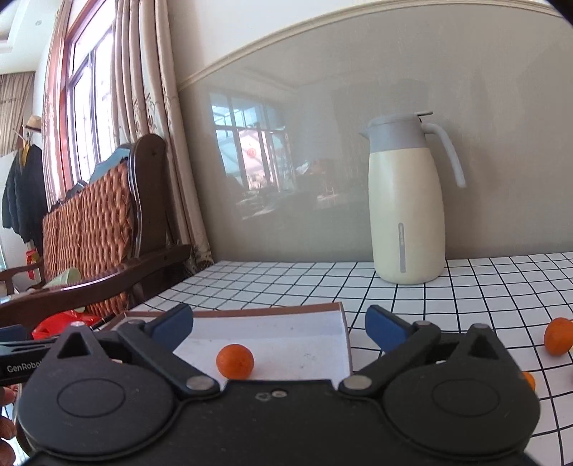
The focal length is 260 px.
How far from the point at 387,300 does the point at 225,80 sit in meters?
0.652

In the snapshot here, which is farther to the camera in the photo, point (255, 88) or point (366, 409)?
point (255, 88)

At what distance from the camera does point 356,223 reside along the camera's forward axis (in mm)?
557

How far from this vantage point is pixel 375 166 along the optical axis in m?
0.394

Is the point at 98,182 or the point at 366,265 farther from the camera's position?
the point at 98,182

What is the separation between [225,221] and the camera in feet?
2.408

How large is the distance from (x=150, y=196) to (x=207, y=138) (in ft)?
0.739

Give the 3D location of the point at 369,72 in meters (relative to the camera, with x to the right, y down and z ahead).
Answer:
(0.183, -0.351, 0.447)

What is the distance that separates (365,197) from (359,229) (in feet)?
0.233

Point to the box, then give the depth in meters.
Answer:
(304, 310), 0.312 meters

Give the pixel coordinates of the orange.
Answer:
[558, 336]

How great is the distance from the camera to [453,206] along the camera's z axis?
44.2 centimetres

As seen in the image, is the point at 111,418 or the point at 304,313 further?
the point at 304,313

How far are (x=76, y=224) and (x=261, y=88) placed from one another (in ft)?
3.111

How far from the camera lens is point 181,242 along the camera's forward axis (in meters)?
0.746

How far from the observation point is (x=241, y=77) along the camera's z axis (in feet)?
1.925

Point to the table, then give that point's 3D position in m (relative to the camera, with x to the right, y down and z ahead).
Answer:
(466, 287), at (0.287, 0.068, 0.337)

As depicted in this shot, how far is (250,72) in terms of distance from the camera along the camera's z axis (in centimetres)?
57.1

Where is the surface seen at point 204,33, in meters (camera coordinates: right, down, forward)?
(-0.234, -0.648, 0.610)

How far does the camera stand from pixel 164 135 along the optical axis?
0.686 m
